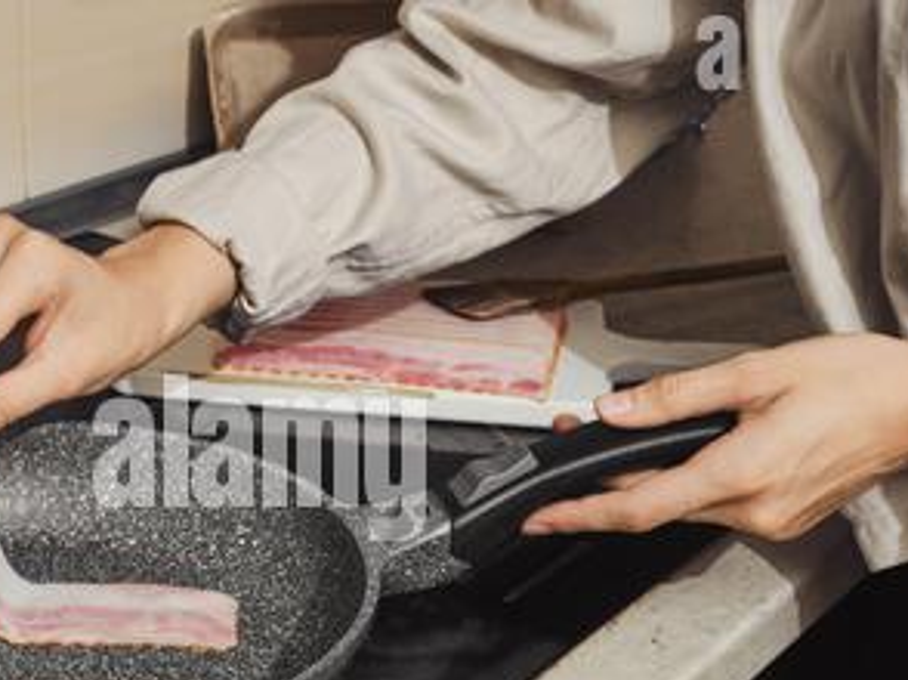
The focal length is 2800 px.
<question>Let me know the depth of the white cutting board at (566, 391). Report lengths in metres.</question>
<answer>1.342 metres</answer>
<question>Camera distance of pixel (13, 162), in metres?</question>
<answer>1.487 metres</answer>
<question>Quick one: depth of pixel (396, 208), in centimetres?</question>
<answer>128.1 centimetres</answer>
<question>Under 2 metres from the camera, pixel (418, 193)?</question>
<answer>yes</answer>
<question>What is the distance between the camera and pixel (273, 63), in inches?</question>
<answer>60.3 inches</answer>
